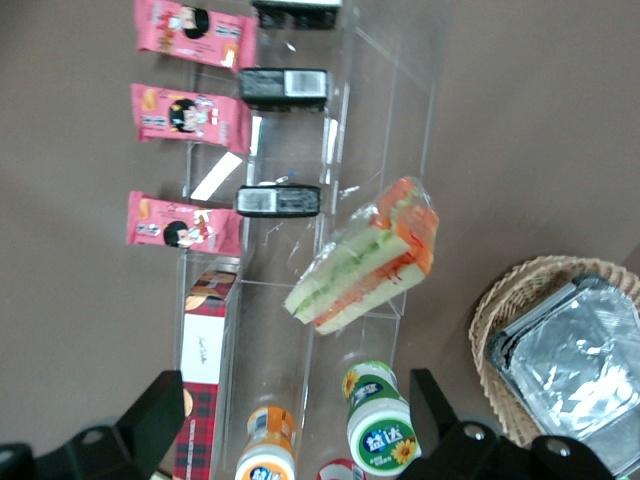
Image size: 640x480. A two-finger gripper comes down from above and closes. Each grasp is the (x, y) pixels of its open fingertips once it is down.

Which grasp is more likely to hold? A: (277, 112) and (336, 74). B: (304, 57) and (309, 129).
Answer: B

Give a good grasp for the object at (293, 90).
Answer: [[286, 62], [287, 123]]

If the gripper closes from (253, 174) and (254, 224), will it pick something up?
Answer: Yes

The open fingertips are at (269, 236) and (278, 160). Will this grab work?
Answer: Yes

